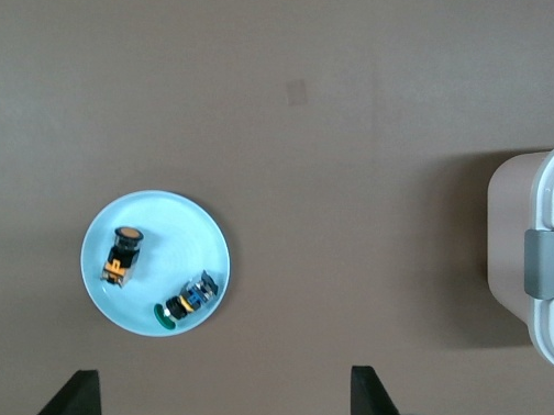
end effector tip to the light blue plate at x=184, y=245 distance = 39 cm
